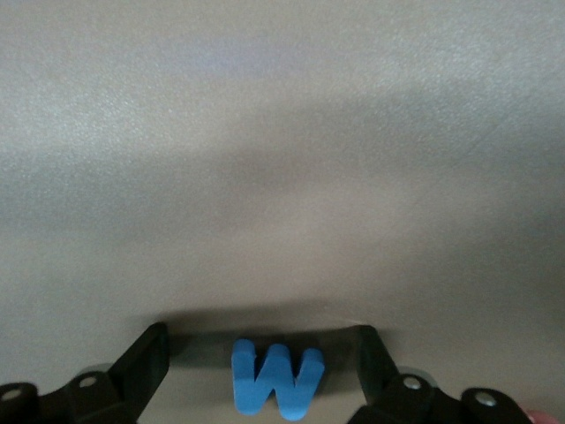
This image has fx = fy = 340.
What move do the gripper fingers need, in their own frame, to reach the blue letter at column 295, row 392 (m)?
=> 0.014 m right; 0.008 m down; 0.026 m back.
